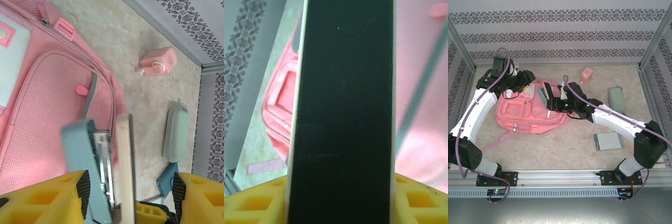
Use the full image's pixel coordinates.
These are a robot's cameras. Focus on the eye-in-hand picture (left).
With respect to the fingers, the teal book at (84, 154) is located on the left.
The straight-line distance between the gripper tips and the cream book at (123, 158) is 7.1 cm.
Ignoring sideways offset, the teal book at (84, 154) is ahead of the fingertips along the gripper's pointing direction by 7.0 cm.
